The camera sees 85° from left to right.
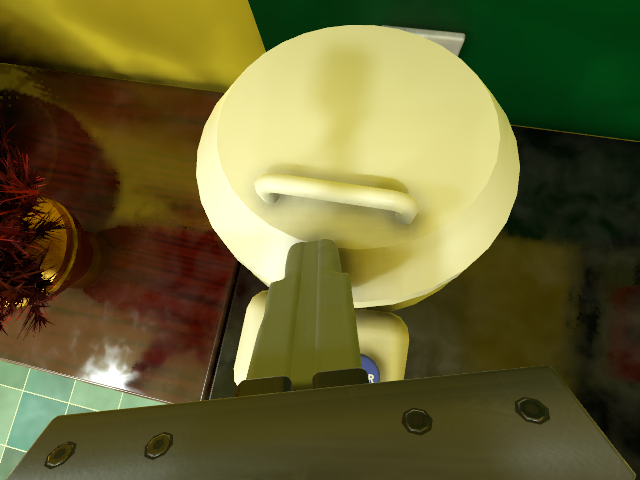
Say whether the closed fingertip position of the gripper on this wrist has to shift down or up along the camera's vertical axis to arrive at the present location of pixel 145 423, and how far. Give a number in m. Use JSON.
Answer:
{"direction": "down", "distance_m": 0.021}

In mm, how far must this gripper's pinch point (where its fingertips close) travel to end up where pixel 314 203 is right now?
29

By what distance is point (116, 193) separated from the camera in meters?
0.52

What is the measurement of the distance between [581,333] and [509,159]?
0.37 meters

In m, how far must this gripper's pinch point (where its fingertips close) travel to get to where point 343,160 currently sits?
0.05

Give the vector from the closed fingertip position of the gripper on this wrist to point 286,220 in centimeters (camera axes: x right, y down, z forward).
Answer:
(-1.4, -2.1, 0.2)

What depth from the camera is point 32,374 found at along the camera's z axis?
1356mm

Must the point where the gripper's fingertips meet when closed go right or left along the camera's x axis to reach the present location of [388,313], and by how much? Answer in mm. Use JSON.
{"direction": "right", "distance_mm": 42}

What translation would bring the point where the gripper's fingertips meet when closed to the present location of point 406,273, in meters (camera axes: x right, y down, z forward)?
(0.040, 0.002, 0.002)

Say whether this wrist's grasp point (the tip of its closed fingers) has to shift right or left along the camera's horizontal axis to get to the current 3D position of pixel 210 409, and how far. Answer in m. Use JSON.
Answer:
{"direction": "left", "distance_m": 0.019}

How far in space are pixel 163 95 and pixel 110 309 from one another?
328 mm

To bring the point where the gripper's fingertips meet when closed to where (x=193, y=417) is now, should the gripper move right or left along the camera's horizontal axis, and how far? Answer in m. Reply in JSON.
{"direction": "left", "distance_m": 0.022}

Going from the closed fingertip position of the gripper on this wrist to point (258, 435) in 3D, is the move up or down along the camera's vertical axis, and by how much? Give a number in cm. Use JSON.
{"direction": "down", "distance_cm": 2.0}

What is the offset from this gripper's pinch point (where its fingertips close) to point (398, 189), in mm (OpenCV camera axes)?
(36, -35, 2)

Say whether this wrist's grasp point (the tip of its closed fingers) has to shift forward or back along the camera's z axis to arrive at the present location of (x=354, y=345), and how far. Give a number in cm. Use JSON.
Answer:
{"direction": "back", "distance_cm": 6.6}

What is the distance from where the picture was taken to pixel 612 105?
1.321 ft

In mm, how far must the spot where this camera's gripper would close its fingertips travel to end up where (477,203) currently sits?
77

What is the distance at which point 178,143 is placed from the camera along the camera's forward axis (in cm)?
52.2

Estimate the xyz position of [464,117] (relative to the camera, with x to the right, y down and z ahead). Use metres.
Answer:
(0.070, -0.060, 0.170)

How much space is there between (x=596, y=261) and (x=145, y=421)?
1.737 ft
